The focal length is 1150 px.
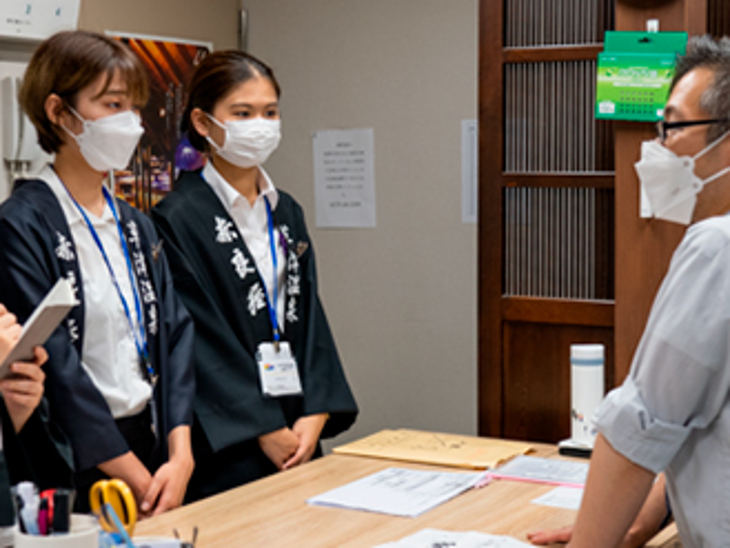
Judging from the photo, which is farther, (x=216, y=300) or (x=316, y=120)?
(x=316, y=120)

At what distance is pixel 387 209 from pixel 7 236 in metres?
2.44

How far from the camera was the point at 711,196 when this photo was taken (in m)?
1.68

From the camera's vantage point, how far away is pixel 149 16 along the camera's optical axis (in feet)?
14.0

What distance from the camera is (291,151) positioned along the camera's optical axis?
4.73 meters

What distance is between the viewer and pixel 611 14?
276 centimetres

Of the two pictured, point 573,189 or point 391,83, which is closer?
point 573,189

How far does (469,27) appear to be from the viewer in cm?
427

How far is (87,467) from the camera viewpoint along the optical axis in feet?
7.14

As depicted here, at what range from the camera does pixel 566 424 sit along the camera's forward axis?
291cm

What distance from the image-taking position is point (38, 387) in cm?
193

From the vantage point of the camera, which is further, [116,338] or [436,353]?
[436,353]

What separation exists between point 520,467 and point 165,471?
71 cm

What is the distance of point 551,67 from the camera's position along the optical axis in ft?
9.30

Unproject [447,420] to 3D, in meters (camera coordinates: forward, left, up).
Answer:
(4.45, -0.32, -0.56)

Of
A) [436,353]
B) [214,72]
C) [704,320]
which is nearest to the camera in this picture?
[704,320]

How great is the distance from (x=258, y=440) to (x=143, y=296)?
447mm

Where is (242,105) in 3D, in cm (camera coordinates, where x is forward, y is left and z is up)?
(260, 28, 39)

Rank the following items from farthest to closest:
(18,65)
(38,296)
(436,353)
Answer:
(436,353) > (18,65) > (38,296)

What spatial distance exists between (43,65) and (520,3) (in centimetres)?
121

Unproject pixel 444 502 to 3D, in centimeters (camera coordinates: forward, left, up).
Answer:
(205, -14, -40)

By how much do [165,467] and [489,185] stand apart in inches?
44.0

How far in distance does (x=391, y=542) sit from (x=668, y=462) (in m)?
0.46
